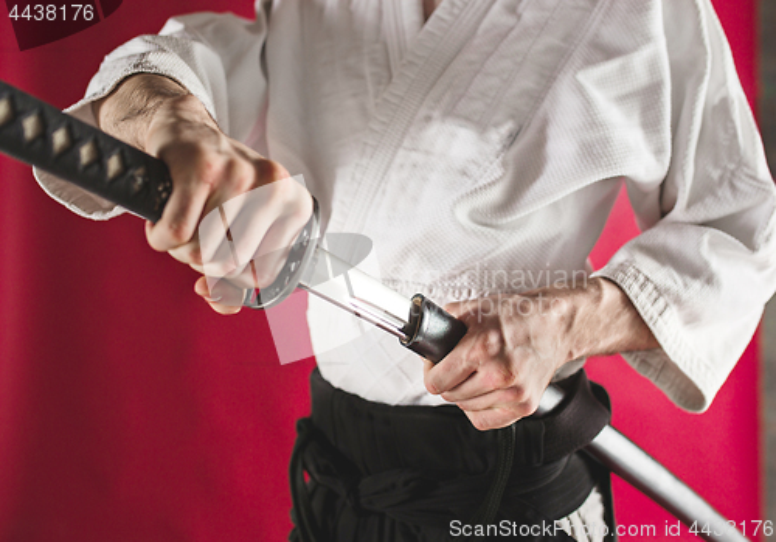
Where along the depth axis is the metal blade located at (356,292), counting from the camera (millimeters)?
Its depth is about 638 mm.
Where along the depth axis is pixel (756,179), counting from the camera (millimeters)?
Its depth is about 903 mm.
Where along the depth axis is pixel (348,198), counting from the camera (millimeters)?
Its depth is about 914 mm.
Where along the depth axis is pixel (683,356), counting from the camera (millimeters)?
Its depth is about 907 mm.
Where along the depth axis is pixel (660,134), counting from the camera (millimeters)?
Its depth is about 875 mm.
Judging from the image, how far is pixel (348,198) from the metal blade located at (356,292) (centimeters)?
Close to 29.7 cm.
